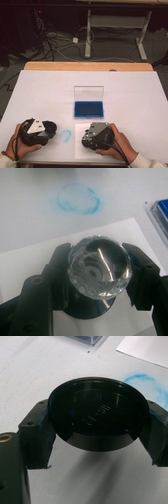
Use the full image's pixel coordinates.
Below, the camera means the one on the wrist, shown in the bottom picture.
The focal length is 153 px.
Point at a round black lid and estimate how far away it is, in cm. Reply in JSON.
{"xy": [98, 418], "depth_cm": 9.8}
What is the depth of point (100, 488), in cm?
11.8
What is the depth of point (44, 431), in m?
0.08
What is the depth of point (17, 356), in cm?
19.3
